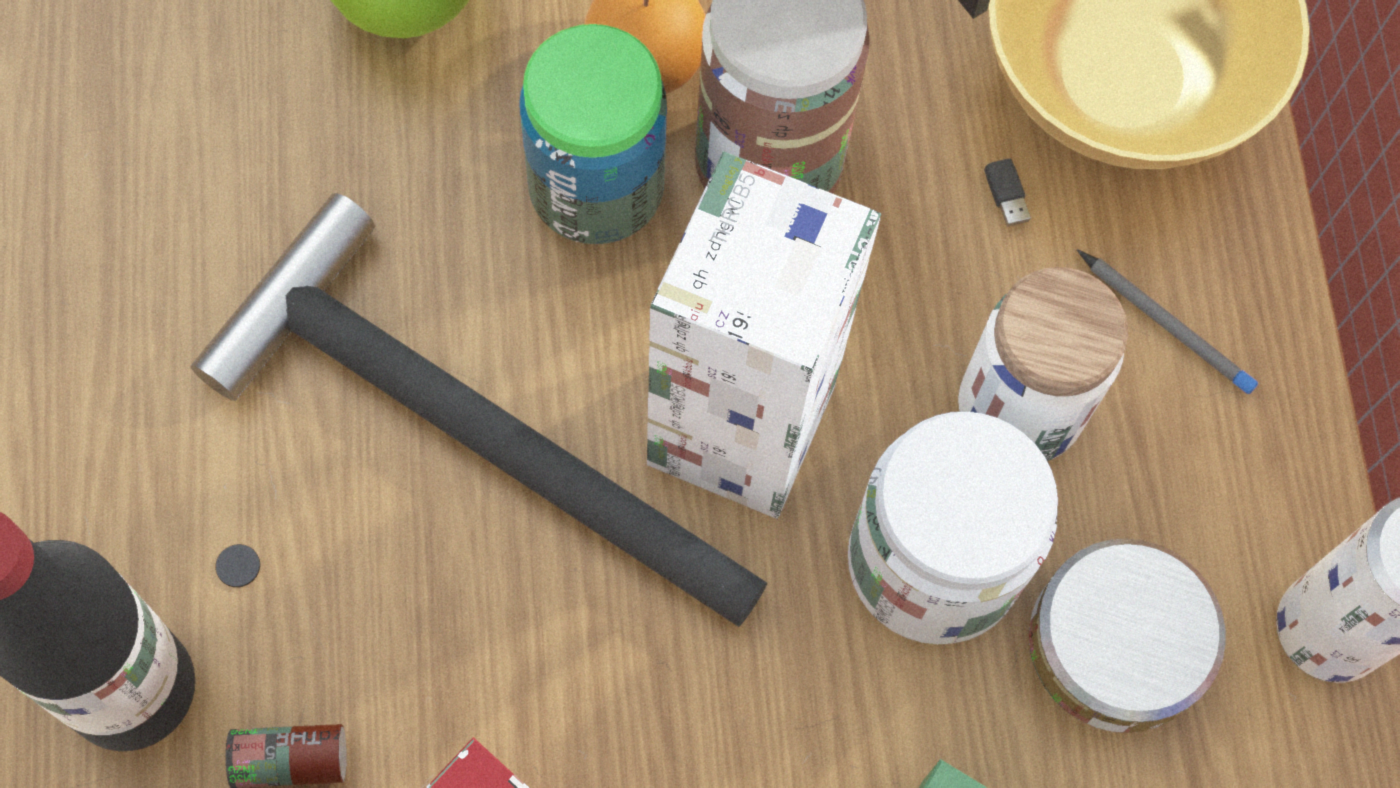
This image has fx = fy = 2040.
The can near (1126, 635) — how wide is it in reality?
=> The real-world width of the can near (1126, 635) is close to 8.4 centimetres.
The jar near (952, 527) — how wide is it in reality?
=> The real-world width of the jar near (952, 527) is close to 8.2 centimetres.
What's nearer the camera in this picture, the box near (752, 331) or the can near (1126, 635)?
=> The box near (752, 331) and the can near (1126, 635) differ in depth, and the closer of them is the box.
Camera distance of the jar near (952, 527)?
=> From the lens, the jar near (952, 527) is about 86.2 centimetres away.
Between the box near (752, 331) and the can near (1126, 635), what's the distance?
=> Measured in 3D, the distance from the box near (752, 331) to the can near (1126, 635) is 25.5 centimetres.
